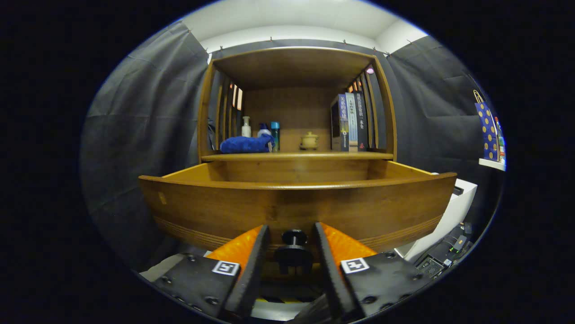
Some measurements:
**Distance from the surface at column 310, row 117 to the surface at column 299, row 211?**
Somewhere around 70.1 cm.

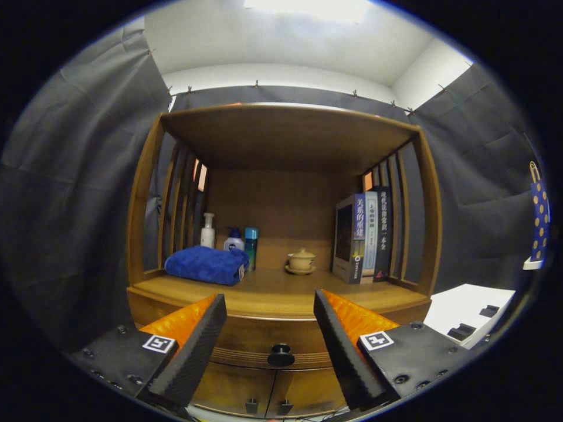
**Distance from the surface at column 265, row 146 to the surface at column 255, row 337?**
Somewhere around 51.5 cm.

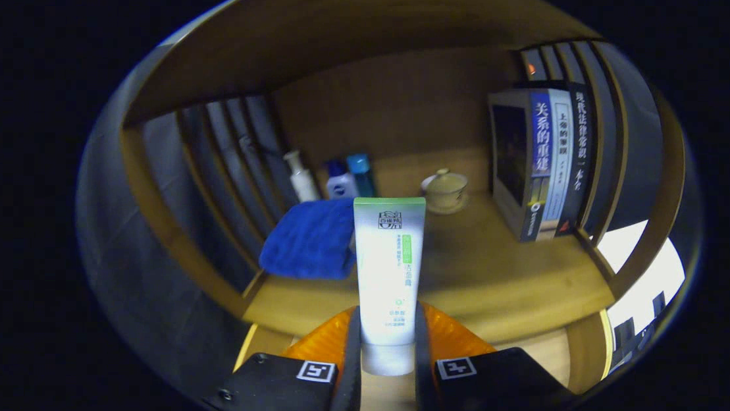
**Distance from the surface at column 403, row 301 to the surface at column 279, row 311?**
Somewhere around 27.7 cm.

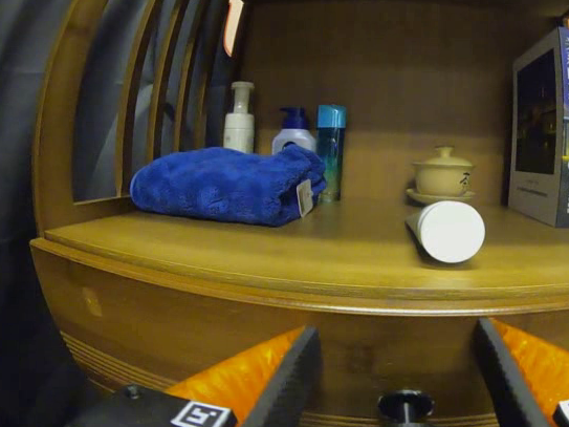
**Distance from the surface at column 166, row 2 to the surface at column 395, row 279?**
Somewhere around 44.5 cm.

